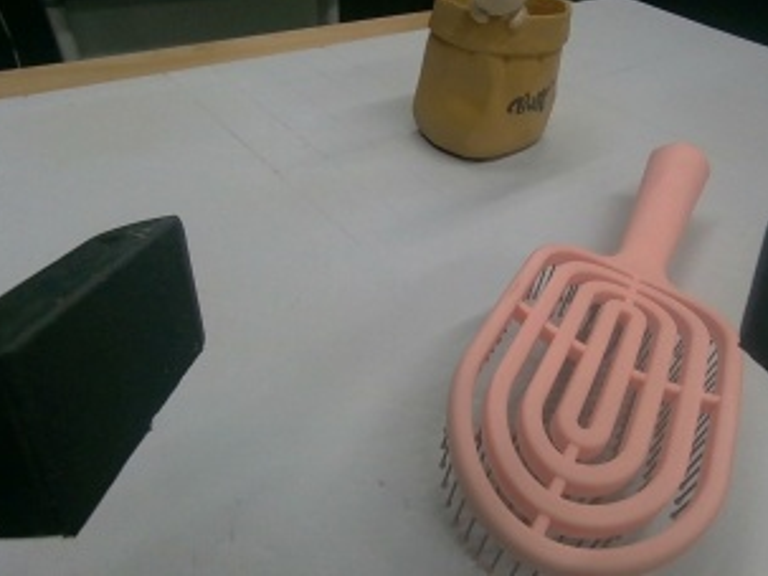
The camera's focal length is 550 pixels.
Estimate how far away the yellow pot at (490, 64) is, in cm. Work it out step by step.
Real span: about 7.2 cm
Edge pixels: (473, 158), (501, 19)
Span in pixels = sqrt((501 - 473)^2 + (158 - 19)^2) = 142 px
Depth = focal length * real span / span in pixels = 550 * 7.2 / 142 = 27.9 cm
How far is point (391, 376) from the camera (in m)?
0.191
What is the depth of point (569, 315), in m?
0.172
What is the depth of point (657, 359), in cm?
16.5
